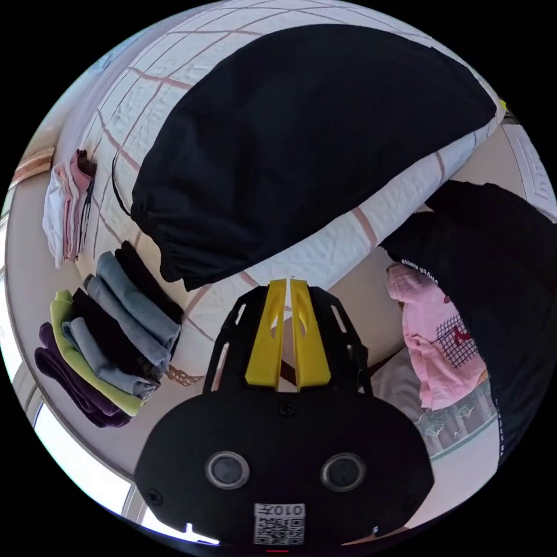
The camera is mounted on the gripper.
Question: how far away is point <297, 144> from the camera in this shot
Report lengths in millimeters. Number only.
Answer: 154

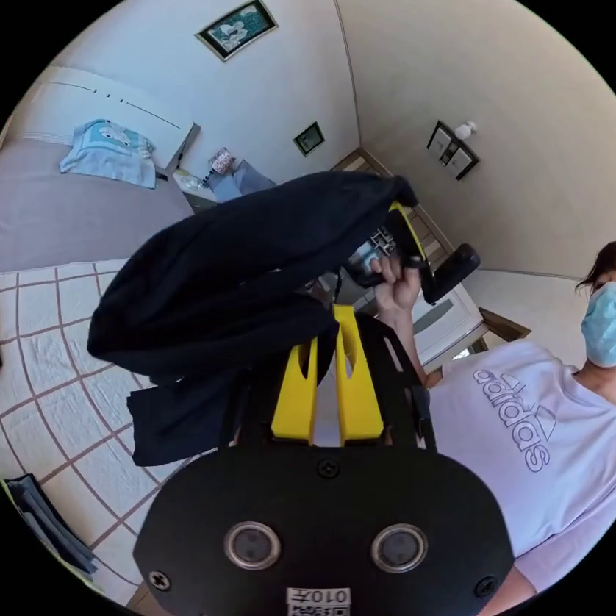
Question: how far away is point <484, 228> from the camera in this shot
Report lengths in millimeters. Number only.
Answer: 2307

